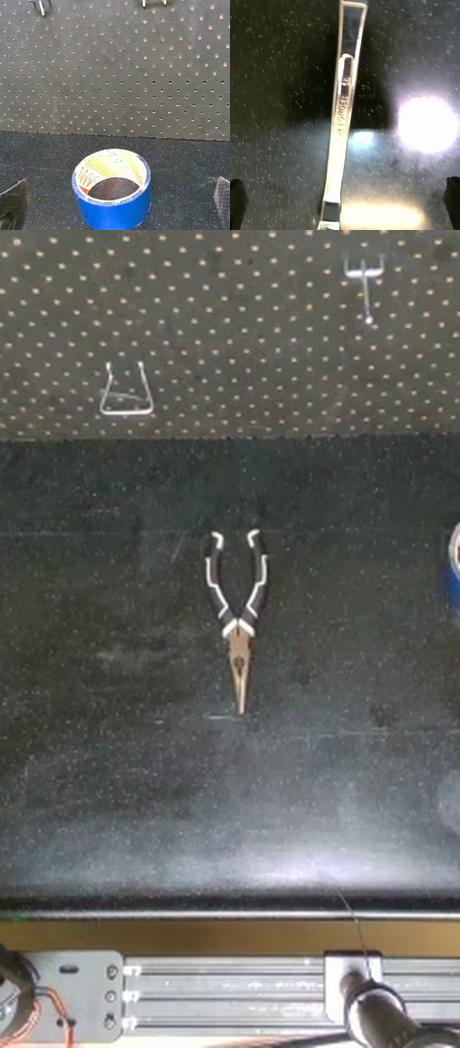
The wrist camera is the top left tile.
**Question:** I'm trying to aim at the tape at (110, 204) — tell me the sideways and up/down shift. Reply in plain English.
**Answer:** Needs 1.3 cm to the left and 10.0 cm down to point at the tape at (110, 204).

**Question:** Robot self-check: advance 20 cm in gripper direction; still short of the tape at (110, 204)? (Y/N)
**Answer:** N

